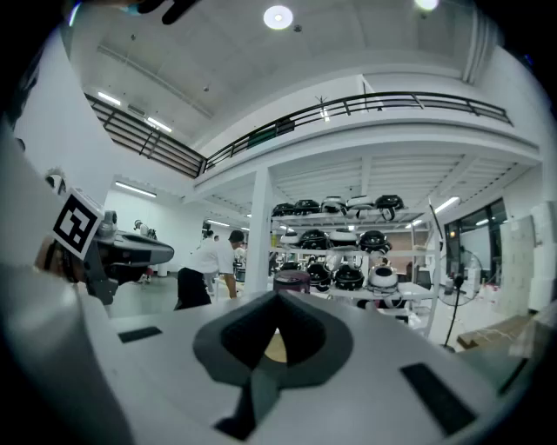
camera-nearest of the spot at (338,220) and the rice cooker at (291,281) - the rice cooker at (291,281)
farther one between the spot at (392,182) and the spot at (208,129) - the spot at (208,129)
distance between the spot at (319,165) and the rice cooker at (291,281) - 200 centimetres
nearer of the spot at (251,173) and the spot at (308,233) - the spot at (308,233)
